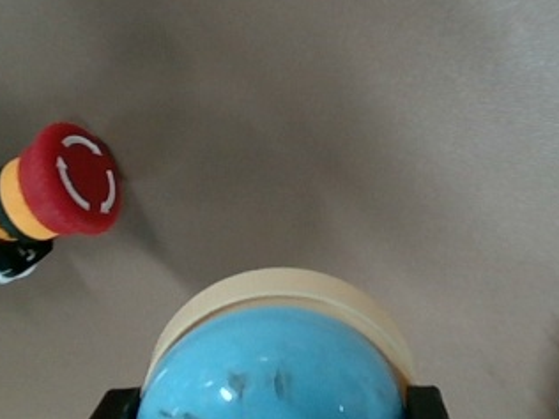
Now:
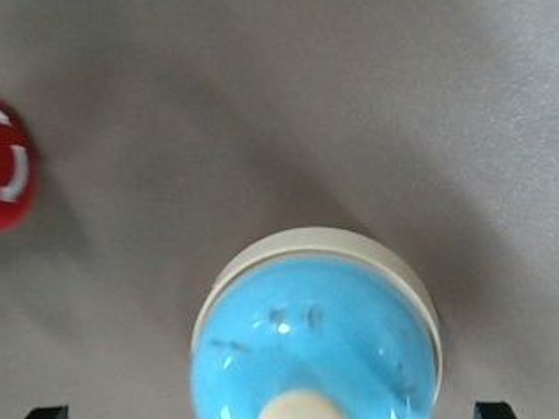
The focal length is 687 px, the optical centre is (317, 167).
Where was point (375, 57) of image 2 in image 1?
[372, 106]
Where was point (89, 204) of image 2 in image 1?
[159, 212]
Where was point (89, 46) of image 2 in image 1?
[161, 97]
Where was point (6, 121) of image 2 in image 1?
[99, 152]
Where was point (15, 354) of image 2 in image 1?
[101, 324]
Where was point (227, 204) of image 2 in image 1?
[262, 212]
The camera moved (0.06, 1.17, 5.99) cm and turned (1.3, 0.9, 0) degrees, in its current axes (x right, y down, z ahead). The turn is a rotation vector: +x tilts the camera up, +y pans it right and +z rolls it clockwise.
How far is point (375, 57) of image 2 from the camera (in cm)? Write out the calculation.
In image 1: (372, 106)
Lens distortion: small
Without the rotation = (372, 106) rotated by (-1.3, -0.9, 0) degrees = (361, 122)
Shift in y = 122 − 57 = 65 px
Pixels from centre = 122 − 167 = -45 px
Depth = (focal length × move down − pixels from centre × move ahead) ÷ shift = (687 × 1.17 − (-45) × 5.99) ÷ 65 = (803.79 − (-269.55)) ÷ 65 = 1073.34 ÷ 65 = 16.5 cm
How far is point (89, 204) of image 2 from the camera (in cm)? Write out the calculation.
In image 1: (159, 212)
Lens distortion: small
Without the rotation = (159, 212) rotated by (-1.3, -0.9, 0) degrees = (147, 228)
Shift in x = 147 − 89 = 58 px
Pixels from centre = 147 − 317 = -170 px
Depth = (focal length × move right − pixels from centre × move ahead) ÷ shift = (687 × 0.06 − (-170) × 5.99) ÷ 58 = (41.22 − (-1018.3)) ÷ 58 = 1059.52 ÷ 58 = 18.3 cm
